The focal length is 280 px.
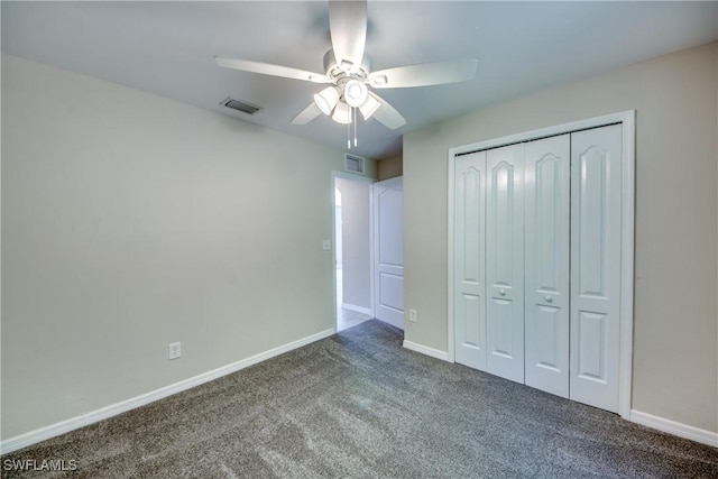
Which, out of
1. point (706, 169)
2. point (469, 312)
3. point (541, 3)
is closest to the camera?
point (541, 3)

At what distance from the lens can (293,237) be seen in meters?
3.15

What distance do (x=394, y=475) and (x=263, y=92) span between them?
2.61m

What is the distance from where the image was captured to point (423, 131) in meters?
2.90

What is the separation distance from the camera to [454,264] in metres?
2.71

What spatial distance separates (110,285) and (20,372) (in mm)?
630

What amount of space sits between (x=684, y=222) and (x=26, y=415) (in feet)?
13.6

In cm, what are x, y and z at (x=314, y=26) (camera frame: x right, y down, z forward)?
(-23, -111, 148)

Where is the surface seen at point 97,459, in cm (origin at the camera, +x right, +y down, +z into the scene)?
(-150, 126, 163)

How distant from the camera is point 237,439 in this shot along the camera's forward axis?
70.6 inches

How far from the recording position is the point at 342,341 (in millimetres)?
3322

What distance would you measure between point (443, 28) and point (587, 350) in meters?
2.33

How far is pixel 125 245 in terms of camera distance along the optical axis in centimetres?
206

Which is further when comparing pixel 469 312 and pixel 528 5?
pixel 469 312

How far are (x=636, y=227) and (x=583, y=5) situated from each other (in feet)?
4.48

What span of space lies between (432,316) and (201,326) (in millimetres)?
2159

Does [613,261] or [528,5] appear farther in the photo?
[613,261]

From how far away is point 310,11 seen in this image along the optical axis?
1.38 m

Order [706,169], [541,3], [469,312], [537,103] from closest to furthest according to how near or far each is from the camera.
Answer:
[541,3] → [706,169] → [537,103] → [469,312]

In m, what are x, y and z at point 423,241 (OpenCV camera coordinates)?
(0.67, 0.02, 2.95)

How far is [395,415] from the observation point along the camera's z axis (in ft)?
6.53

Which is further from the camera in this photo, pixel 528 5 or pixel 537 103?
pixel 537 103

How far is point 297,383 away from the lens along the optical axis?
244 cm
